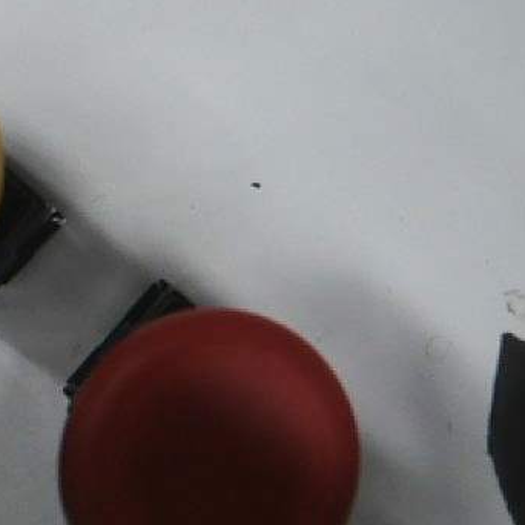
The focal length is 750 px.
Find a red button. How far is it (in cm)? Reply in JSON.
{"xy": [212, 449], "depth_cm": 9.5}
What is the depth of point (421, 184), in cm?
18.2
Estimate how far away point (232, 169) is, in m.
0.175
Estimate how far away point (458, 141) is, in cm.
18.4
